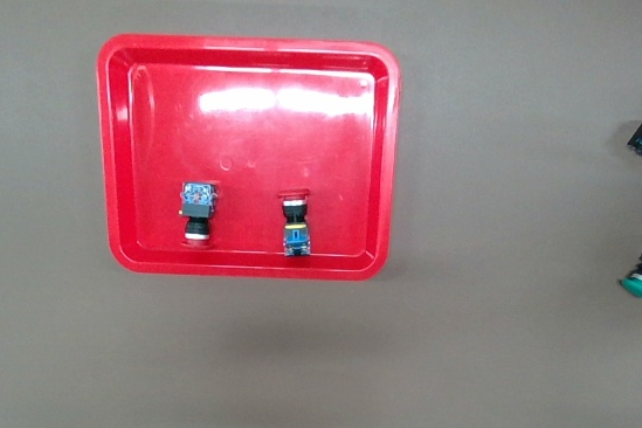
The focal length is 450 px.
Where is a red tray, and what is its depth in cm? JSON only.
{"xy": [267, 118], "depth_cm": 52.8}
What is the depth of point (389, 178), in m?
0.518
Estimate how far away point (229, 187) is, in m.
0.548
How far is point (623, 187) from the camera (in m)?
0.544
